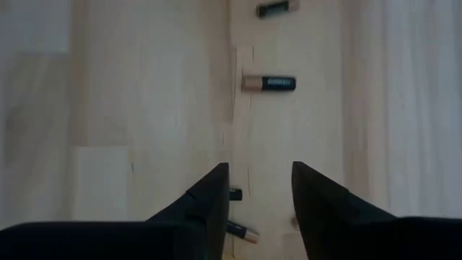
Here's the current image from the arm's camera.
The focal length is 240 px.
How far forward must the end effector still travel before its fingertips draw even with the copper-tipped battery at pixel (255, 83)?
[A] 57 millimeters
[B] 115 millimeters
B
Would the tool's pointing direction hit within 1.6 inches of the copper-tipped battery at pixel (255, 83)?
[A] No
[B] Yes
B
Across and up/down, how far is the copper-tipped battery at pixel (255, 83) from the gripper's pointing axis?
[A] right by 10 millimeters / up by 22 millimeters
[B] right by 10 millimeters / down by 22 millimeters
A
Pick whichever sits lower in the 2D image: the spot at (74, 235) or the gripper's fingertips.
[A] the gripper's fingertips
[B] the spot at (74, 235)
B
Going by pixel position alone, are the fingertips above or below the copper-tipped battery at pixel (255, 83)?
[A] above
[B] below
B
